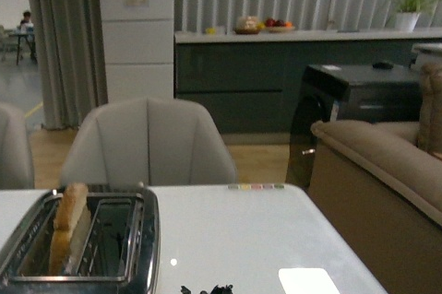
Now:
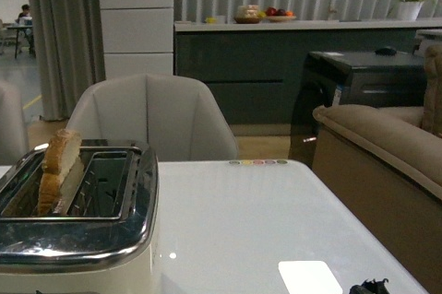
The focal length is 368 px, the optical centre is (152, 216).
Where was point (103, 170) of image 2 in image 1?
[109, 216]
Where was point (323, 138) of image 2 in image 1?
[321, 152]
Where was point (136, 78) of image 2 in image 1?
[137, 102]
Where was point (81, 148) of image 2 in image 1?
[88, 197]
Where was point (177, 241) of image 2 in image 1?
[177, 272]
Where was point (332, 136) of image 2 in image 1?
[330, 151]
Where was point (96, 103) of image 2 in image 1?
[98, 126]
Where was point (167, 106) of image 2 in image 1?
[168, 129]
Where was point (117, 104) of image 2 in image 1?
[119, 127]
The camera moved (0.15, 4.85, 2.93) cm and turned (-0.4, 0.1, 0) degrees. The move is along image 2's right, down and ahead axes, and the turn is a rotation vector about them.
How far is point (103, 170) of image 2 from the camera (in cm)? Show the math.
Match in image 1: (109, 216)
Lens distortion: small
Without the rotation = (109, 216) rotated by (0.4, -0.1, 0) degrees = (108, 213)
Disparity in y = 213 - 170 = 43 px
Pixels from centre = 213 - 216 = -3 px
Depth = (focal length * move down - pixels from centre * move ahead) / disparity = (368 * 4.85 - (-3) * 2.93) / 43 = (1784.8 - (-8.79)) / 43 = 1793.59 / 43 = 41.7 cm
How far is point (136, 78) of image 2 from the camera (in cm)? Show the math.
Match in image 1: (137, 102)
Lens distortion: small
Without the rotation = (137, 102) rotated by (0.4, -0.1, 0) degrees = (136, 99)
Disparity in y = 99 - 78 = 21 px
Pixels from centre = 99 - 216 = -117 px
Depth = (focal length * move down - pixels from centre * move ahead) / disparity = (368 * 4.85 - (-117) * 2.93) / 21 = (1784.8 - (-342.81)) / 21 = 2127.61 / 21 = 101.3 cm
